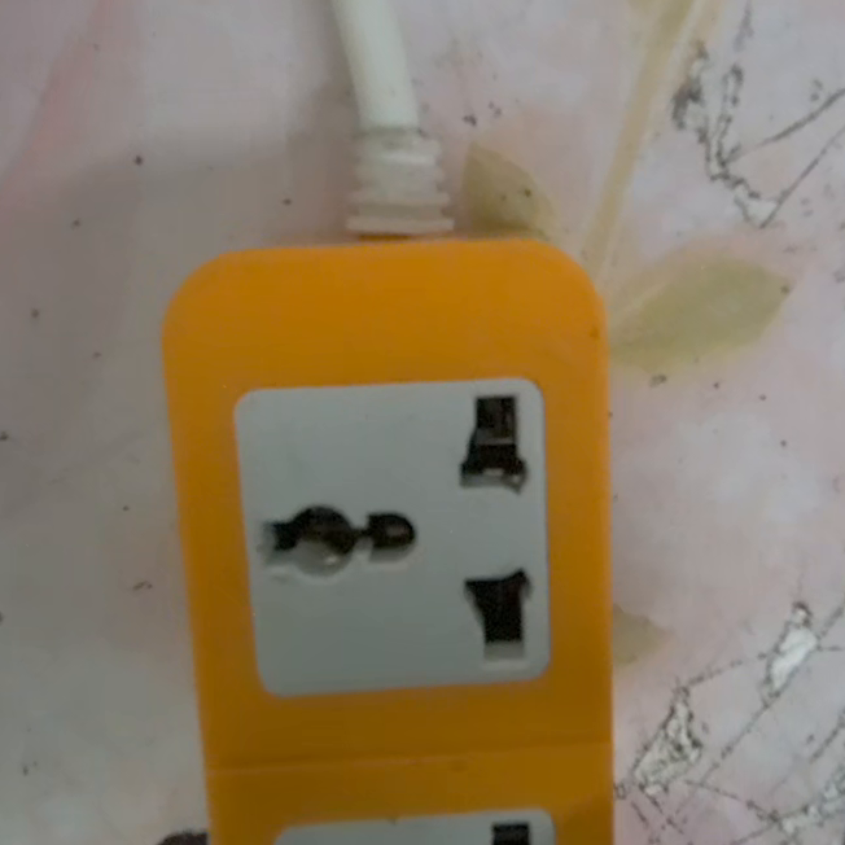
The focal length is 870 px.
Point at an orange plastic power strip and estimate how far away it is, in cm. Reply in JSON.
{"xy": [382, 309], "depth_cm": 9.1}
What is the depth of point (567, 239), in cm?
12.4
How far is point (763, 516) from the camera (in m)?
0.133
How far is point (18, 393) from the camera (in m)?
0.124
